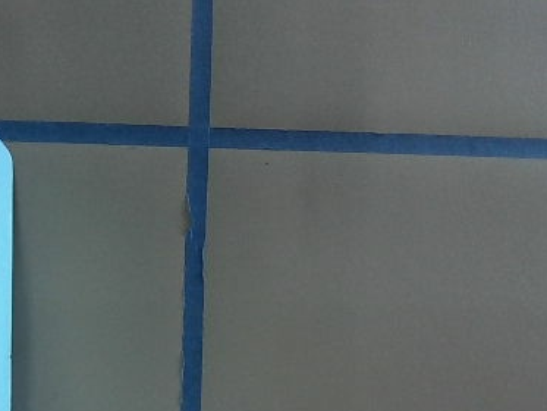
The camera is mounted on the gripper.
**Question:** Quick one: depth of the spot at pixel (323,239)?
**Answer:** about 34.3 centimetres

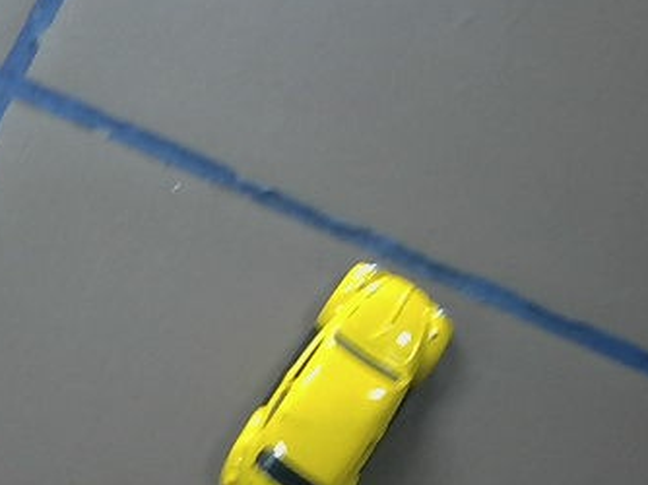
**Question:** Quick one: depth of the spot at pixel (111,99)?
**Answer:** about 37.5 centimetres

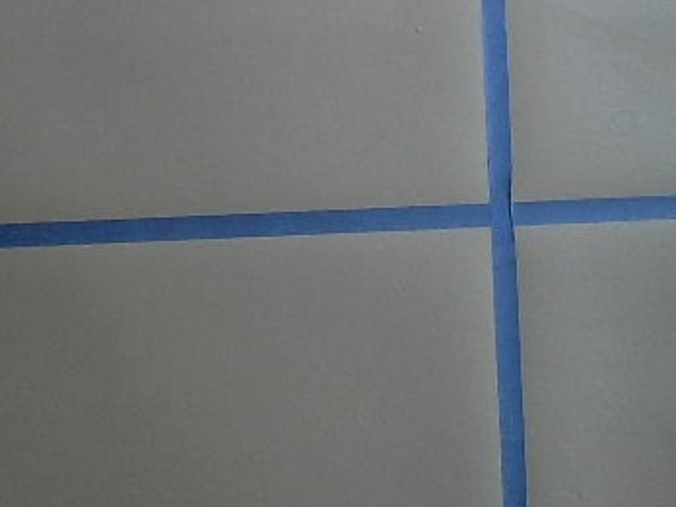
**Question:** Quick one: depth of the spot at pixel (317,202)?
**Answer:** about 38.3 centimetres

